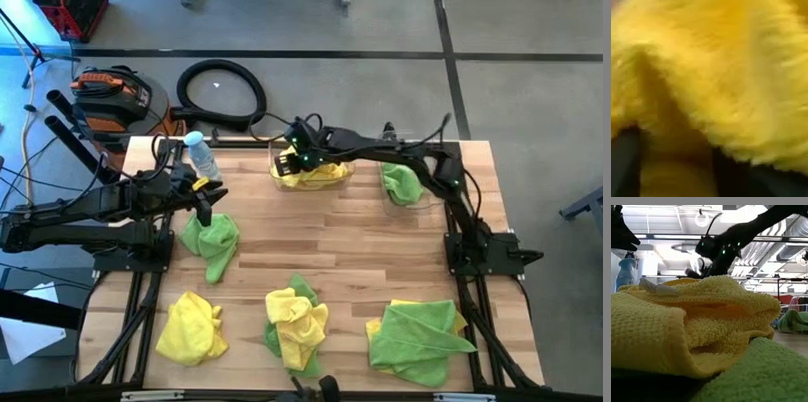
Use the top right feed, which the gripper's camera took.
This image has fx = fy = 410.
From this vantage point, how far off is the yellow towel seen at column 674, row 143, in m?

0.10 metres

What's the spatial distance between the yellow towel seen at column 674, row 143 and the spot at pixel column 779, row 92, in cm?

3 centimetres

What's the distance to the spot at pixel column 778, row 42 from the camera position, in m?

0.08 metres

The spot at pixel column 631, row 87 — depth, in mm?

92 millimetres

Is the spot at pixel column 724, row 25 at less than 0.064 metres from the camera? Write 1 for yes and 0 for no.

0

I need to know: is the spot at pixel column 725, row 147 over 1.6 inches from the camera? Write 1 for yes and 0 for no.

1

